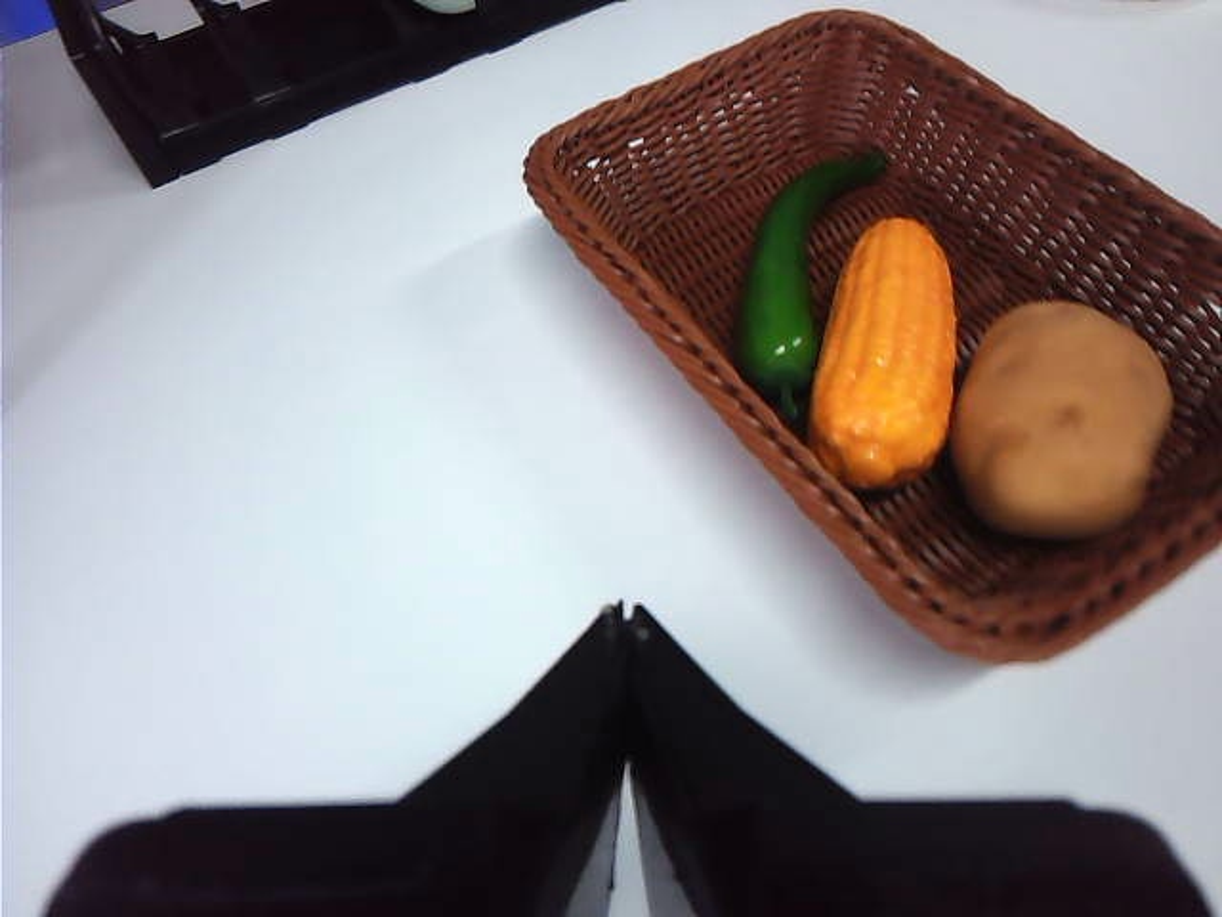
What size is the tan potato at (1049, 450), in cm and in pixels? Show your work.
Real size ~ 8.0 cm
Endpoints: (1021, 533), (1098, 311)
Size in pixels = sqrt((1098 - 1021)**2 + (533 - 311)**2) = 235 px
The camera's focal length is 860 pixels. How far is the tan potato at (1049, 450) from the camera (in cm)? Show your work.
Depth = focal length * real size / size in pixels = 860 * 8.0 / 235 = 29.3 cm
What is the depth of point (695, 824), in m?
0.076
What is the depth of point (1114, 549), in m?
0.269
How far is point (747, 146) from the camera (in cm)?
42.2
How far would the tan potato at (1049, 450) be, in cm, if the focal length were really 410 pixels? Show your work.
Depth = focal length * real size / size in pixels = 410 * 8.0 / 235 = 14.0 cm
